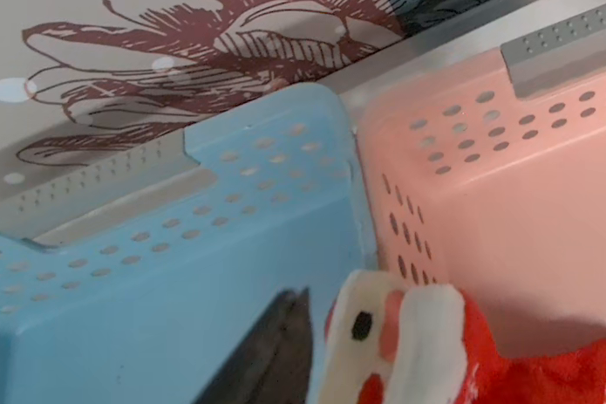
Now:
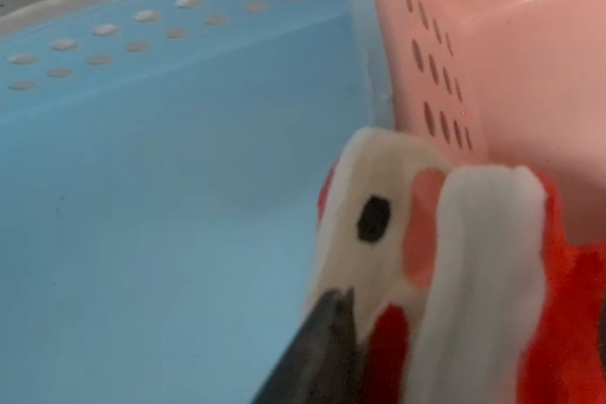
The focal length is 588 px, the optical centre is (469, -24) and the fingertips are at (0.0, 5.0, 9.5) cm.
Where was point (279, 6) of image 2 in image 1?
[297, 195]
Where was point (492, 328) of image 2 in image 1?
[434, 387]
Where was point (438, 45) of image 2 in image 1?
[410, 216]
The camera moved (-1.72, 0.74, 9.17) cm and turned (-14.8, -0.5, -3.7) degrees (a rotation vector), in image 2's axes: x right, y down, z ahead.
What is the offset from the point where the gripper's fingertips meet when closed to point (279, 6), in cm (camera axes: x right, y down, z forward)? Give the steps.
In image 1: (297, 195)
Lens distortion: small
Corrected for the turn = (297, 195) rotated by (14.8, 0.5, 3.7) degrees = (304, 23)
Disparity in x = 304 - 279 = 25 px
Pixels from centre = 304 - 469 = -165 px
Depth = (focal length · move right - pixels from centre · move ahead) / disparity = (588 · (-1.72) - (-165) · 9.17) / 25 = (-1011.36 - (-1513.05)) / 25 = 501.69 / 25 = 20.1 cm
Right of the camera = (x - centre x) · depth / focal length = (279 - 469) · 20.1 / 588 = -6.5 cm
Down from the camera = (y - centre y) · depth / focal length = (6 - (-24)) · 20.1 / 588 = 1.0 cm
Offset = (right, down, depth) - fingertips = (-6.5, 1.0, 20.1) - (0.0, 5.0, 9.5) = (-6.5, -4.0, 10.6) cm
Would closing now pinch that exact spot? no
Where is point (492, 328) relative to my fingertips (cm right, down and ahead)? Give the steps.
In image 1: (434, 387)
Lens distortion: small, but non-square pixels can throw off triangulation
Estimated depth ≈ 8.0 cm
Right of the camera ≈ 0.3 cm
Down from the camera ≈ 4.5 cm
Offset = (right, down, depth) - fingertips = (0.3, 4.5, 8.0) - (0.0, 5.0, 9.5) = (0.3, -0.5, -1.5) cm
Would closing now pinch that exact spot? maybe
